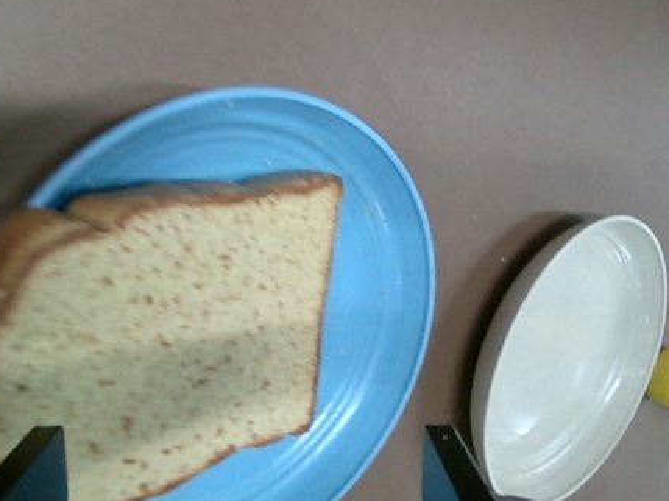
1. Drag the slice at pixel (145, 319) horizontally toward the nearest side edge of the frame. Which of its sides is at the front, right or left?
left
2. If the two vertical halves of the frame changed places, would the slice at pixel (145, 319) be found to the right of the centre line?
yes
